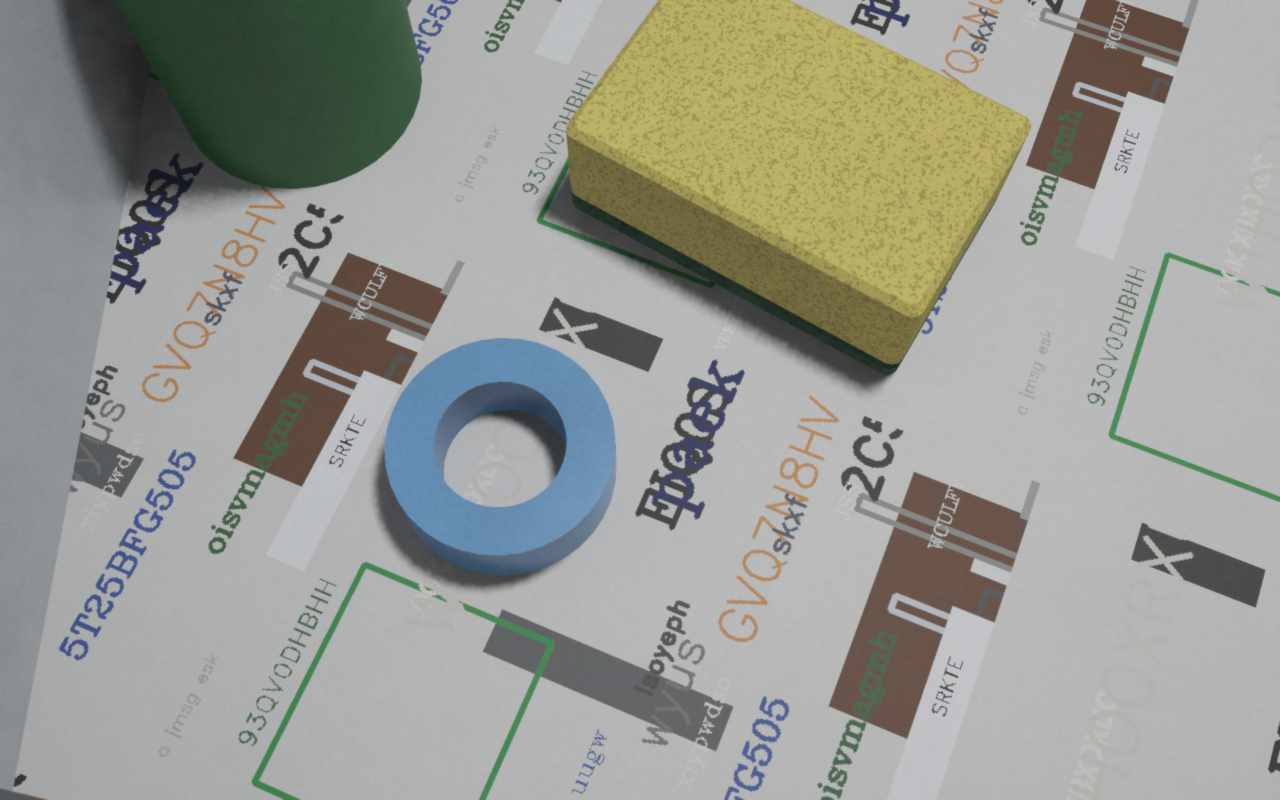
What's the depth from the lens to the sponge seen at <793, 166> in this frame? ~335 millimetres.
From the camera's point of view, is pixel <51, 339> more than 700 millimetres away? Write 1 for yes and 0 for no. 0
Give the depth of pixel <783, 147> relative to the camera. ~337 millimetres.
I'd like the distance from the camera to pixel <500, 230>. ~372 millimetres.
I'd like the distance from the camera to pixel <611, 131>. ~339 millimetres.
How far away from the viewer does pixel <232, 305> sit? ~364 millimetres.
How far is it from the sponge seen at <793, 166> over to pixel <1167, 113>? ~124 millimetres.
